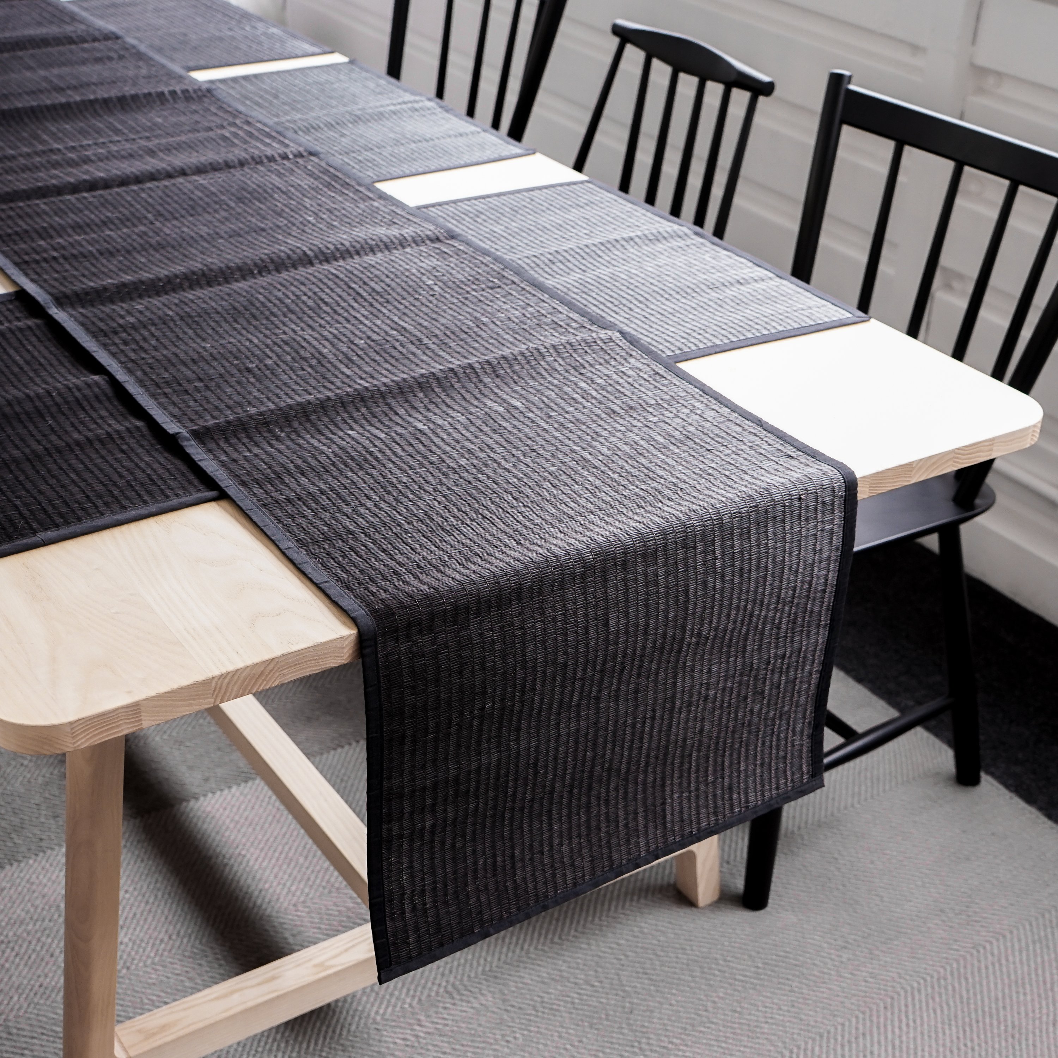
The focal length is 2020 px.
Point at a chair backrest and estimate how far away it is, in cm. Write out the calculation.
Location: (705, 73)
Endpoints: (660, 31), (717, 236)
Size in pixels = √((717 - 660)² + (236 - 31)²) = 213 px
Physical size ≈ 32.6 cm
Distance from the camera = focal length · physical size / size in pixels = 2020 · 32.6 / 213 = 309.2 cm
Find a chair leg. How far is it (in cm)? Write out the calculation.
Location: (959, 659)
Endpoints: (950, 526), (969, 784)
Size in pixels = √((969 - 950)² + (784 - 526)²) = 259 px
Physical size ≈ 37.3 cm
Distance from the camera = focal length · physical size / size in pixels = 2020 · 37.3 / 259 = 290.9 cm
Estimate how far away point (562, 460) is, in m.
2.165
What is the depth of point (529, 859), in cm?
217.6
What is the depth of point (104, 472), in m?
2.128
